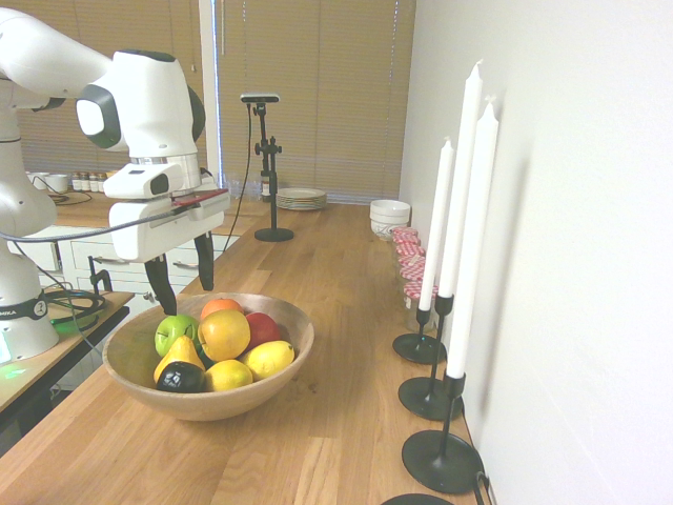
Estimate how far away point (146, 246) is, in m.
0.520
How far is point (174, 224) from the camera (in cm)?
56.5
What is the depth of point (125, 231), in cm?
50.0
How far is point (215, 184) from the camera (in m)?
0.648
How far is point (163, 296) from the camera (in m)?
0.578
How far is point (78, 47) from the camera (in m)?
0.663
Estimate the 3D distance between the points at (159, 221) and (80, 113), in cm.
19.0
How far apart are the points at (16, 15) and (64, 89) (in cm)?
12.8
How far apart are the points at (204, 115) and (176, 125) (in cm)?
14.1
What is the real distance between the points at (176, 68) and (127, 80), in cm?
6.0
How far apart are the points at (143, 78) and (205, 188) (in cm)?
17.5
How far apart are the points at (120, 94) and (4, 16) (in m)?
0.341
